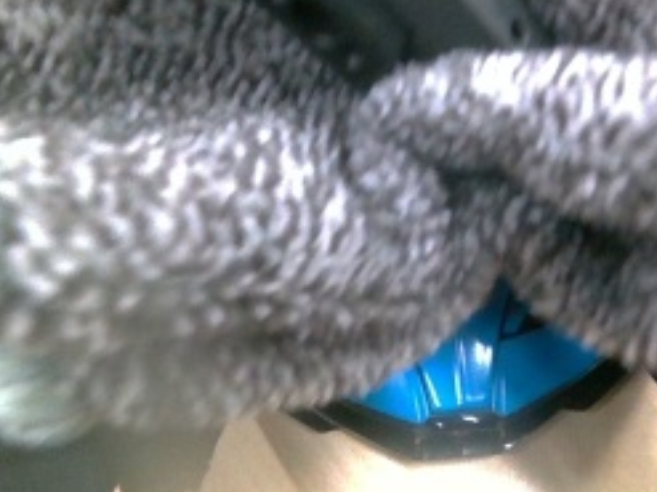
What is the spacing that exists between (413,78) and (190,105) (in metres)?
0.025

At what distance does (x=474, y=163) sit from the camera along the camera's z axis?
63 millimetres

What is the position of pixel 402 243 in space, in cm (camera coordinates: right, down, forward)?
(0.8, 0.0, 6.2)

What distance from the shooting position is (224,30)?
65 mm

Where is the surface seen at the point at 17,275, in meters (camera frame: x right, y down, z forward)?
(-0.025, 0.002, 0.049)

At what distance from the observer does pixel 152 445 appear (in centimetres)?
6.4

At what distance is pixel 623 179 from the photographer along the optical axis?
0.054 meters

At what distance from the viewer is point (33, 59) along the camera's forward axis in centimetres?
6.9

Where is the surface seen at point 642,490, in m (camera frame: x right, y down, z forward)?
(0.051, 0.040, 0.089)

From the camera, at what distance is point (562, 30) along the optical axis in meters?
0.059

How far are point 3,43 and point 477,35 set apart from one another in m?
0.052

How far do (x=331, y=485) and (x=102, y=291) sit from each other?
0.060 metres

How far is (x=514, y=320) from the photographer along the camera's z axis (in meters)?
0.080

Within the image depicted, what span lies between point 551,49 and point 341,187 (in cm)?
2.8

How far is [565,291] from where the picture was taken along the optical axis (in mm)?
70

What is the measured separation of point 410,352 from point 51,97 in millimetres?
52

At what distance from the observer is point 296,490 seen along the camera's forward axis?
0.096 metres
